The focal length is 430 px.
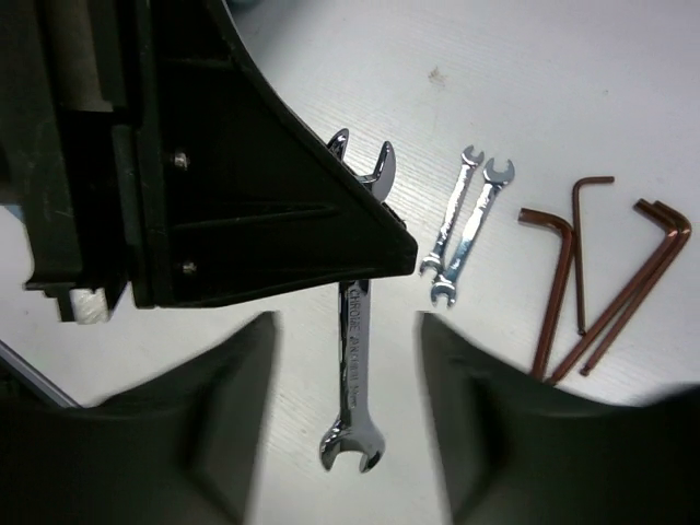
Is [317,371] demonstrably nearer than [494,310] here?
No

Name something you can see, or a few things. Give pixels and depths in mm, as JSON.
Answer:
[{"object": "silver wrench", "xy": [357, 372], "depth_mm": 164}]

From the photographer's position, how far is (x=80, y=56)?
8.4 centimetres

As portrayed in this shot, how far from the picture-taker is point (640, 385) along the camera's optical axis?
12.43 inches

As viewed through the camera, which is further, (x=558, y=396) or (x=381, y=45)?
(x=381, y=45)

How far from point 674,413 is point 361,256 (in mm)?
102

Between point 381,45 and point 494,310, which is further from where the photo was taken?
point 381,45

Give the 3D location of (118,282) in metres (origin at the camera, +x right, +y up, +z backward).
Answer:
(-0.054, -0.005, -0.102)

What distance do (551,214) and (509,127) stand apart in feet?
0.277

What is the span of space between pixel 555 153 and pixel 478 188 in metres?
0.068

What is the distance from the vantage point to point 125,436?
1.97 inches

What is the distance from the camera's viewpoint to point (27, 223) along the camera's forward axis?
89 mm

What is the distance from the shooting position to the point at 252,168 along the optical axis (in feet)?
0.366

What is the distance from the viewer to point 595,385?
322 mm

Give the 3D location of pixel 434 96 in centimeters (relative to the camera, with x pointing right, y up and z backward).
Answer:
(7.9, 14.6, -38.3)

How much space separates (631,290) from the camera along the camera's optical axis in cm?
32.2

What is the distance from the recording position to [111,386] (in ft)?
1.357

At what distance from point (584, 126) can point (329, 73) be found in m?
0.230
